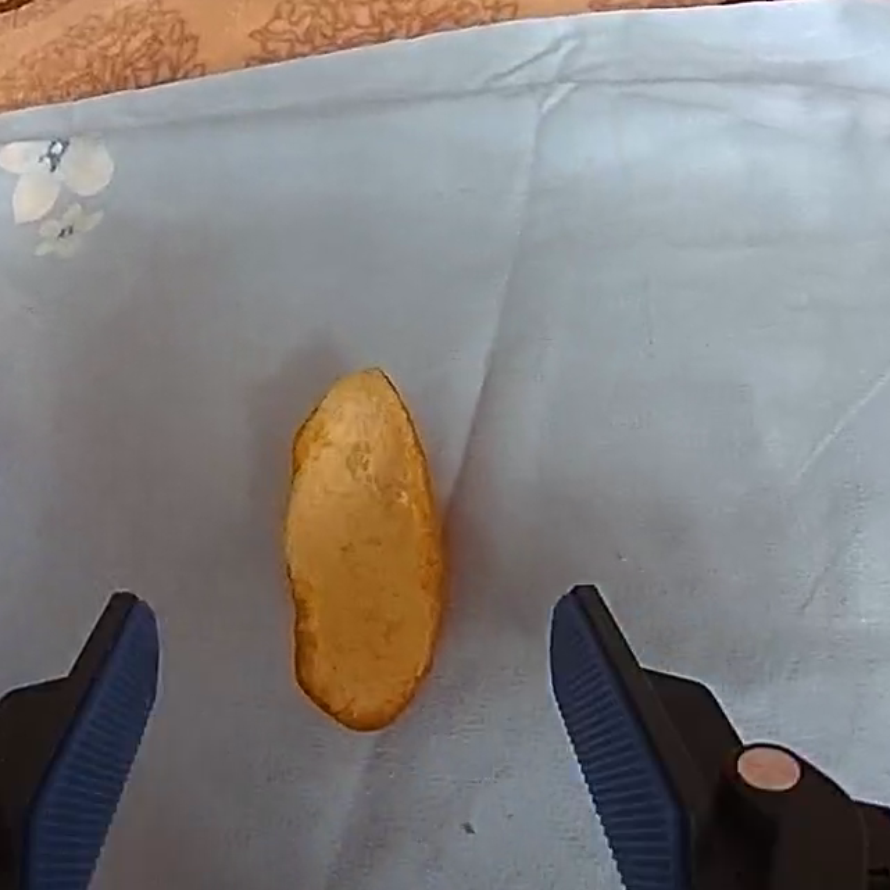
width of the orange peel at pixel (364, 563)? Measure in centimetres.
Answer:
2.7 centimetres
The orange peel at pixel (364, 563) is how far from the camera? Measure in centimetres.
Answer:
13.5 centimetres
